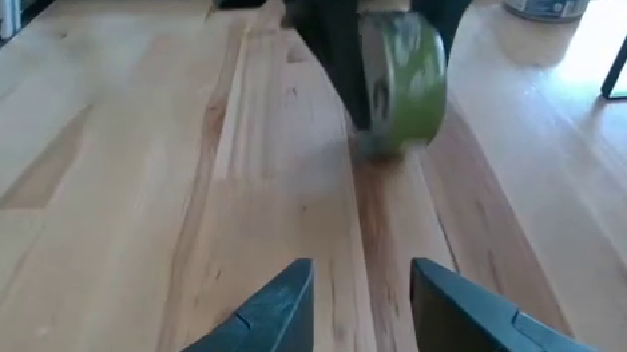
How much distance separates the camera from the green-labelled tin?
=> 22.3 centimetres
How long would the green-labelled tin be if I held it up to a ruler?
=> 7.2 centimetres
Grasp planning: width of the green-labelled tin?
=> 4.3 centimetres
